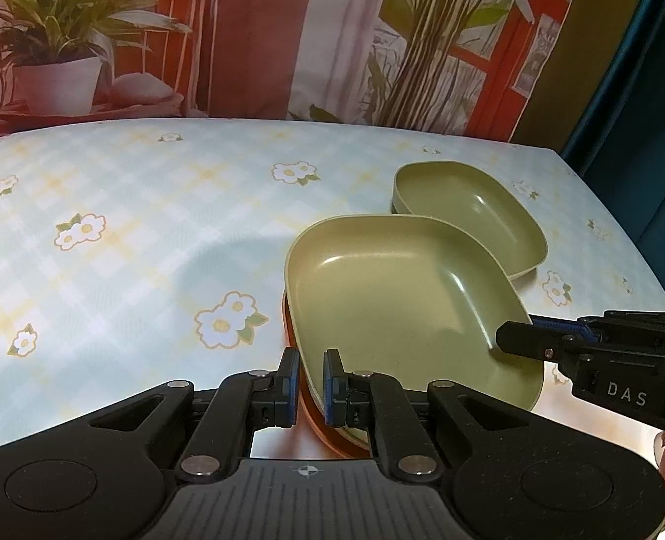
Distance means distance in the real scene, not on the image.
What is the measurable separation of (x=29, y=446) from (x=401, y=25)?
50.3 centimetres

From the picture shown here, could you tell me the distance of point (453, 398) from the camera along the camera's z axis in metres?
0.09

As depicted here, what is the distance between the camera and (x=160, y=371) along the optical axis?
17.4cm

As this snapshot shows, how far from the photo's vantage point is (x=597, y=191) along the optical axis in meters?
0.57

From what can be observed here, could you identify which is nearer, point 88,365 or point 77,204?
point 88,365

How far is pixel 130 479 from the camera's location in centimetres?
4.9

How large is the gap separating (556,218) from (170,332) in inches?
17.14

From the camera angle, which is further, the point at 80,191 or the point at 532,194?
the point at 532,194

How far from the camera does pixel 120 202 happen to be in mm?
252

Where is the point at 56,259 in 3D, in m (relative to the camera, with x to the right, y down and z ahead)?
(-0.190, -0.007, 0.202)

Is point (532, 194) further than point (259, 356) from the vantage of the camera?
Yes

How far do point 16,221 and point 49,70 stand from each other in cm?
24.7

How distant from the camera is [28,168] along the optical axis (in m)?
0.25

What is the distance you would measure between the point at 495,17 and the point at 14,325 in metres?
0.61

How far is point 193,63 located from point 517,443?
46.9 centimetres

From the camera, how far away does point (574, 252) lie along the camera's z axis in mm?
356

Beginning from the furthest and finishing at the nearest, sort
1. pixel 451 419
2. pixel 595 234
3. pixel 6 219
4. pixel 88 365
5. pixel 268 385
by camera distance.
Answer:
pixel 595 234, pixel 6 219, pixel 88 365, pixel 268 385, pixel 451 419

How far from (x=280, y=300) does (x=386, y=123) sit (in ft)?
1.23

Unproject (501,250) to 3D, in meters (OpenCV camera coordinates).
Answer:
(0.152, -0.018, 0.307)

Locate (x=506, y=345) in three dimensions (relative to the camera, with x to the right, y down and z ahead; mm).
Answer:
(101, 44, 194)

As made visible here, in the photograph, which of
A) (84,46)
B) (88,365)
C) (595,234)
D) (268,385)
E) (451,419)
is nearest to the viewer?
(451,419)

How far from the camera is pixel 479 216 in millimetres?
329

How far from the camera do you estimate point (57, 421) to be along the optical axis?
138 millimetres
